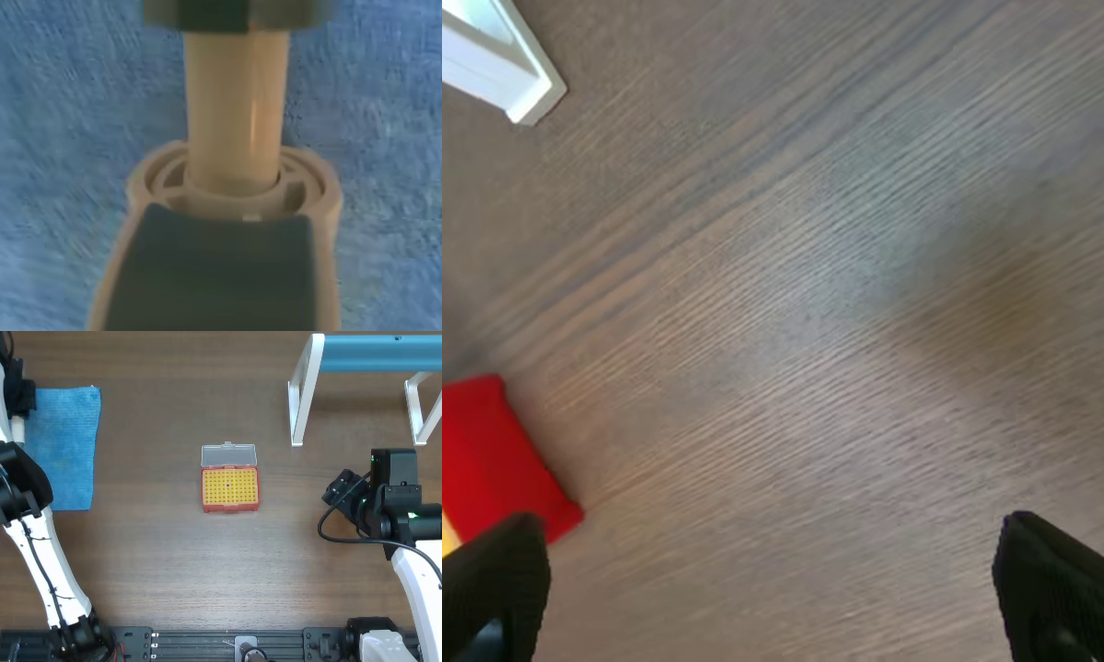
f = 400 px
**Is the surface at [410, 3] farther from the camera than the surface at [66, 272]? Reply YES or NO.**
NO

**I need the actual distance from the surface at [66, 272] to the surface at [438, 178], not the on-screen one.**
roughly 14.2 cm

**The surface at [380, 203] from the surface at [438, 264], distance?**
Straight line: 3.1 cm.

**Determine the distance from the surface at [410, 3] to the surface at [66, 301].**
I get 16.6 cm.

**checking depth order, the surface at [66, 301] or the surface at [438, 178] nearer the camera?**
The surface at [438, 178] is closest.

